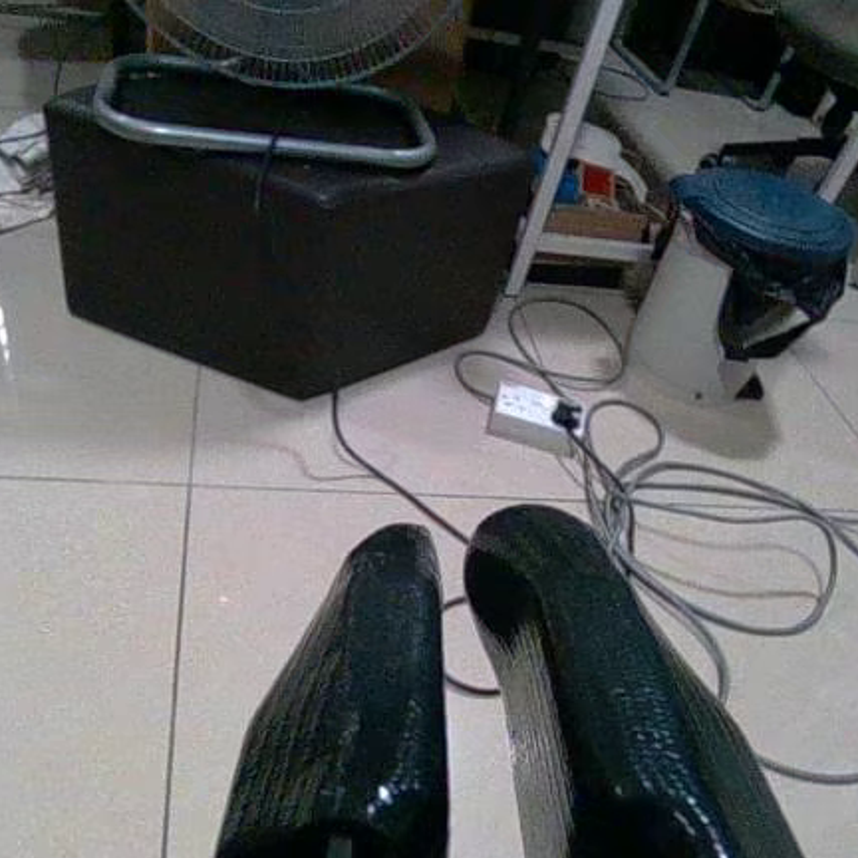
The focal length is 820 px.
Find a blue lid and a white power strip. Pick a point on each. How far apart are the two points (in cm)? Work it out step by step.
Blue lid: pixel (753, 209), depth: about 116.8 cm
White power strip: pixel (525, 412), depth: about 118.6 cm
Difference in the image plane: about 43.6 cm
Depth difference = 118.6 - 116.8 = 1.8 cm
Straight-line distance = sqrt(difference in the image plane^2 + depth difference^2) = sqrt(43.6^2 + 1.8^2) = 43.6 cm
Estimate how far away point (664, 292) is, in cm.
129.9
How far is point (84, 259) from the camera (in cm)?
111.2
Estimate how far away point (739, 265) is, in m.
1.16
